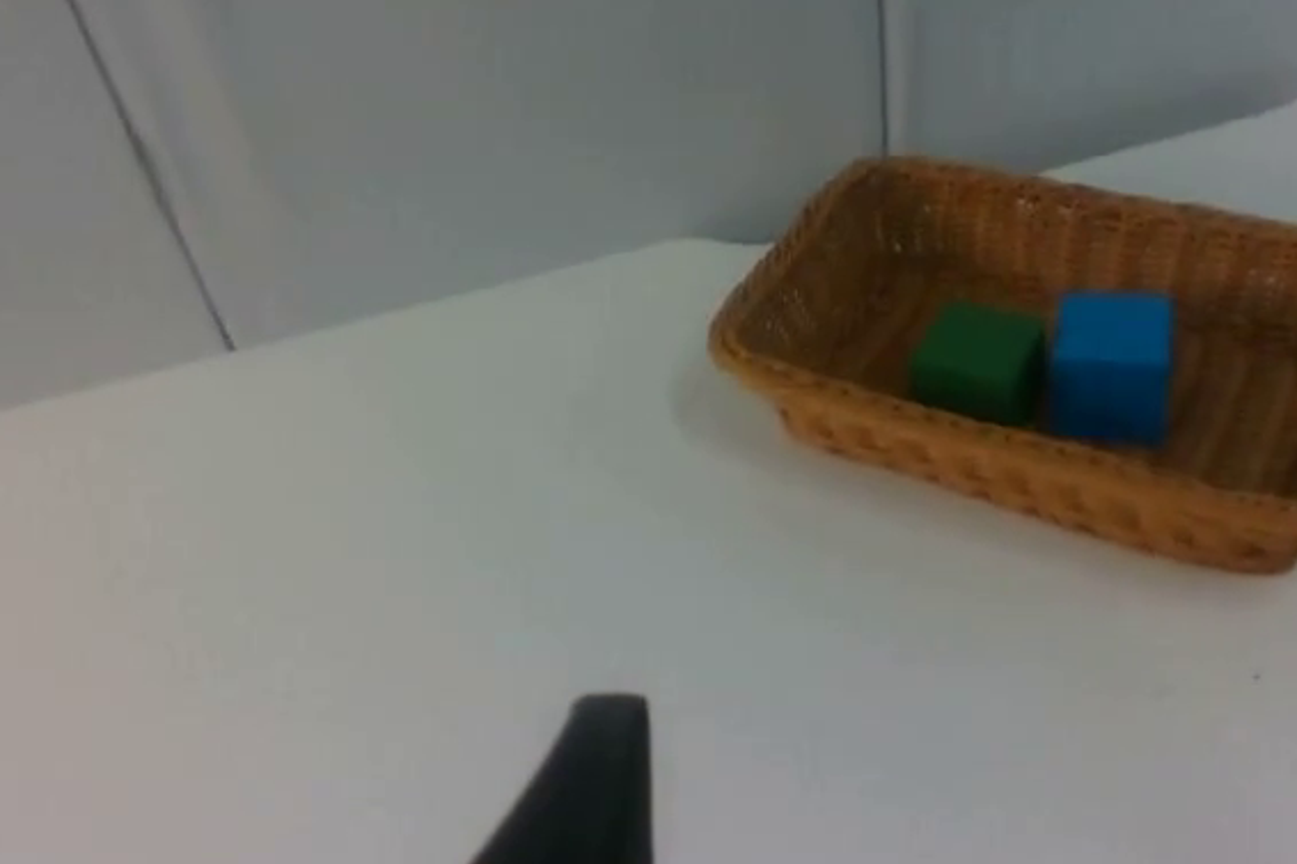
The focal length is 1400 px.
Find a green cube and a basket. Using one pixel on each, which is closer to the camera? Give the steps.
Green cube: pixel (977, 358), depth ≈ 62.8 cm
Basket: pixel (1229, 514), depth ≈ 54.4 cm
Comparison: 54.4 < 62.8
Closer to the camera: basket
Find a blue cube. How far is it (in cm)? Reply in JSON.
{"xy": [1110, 367], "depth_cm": 61.8}
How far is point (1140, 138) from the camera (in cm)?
88.0
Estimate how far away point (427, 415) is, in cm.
73.2
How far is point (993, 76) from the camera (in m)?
0.818
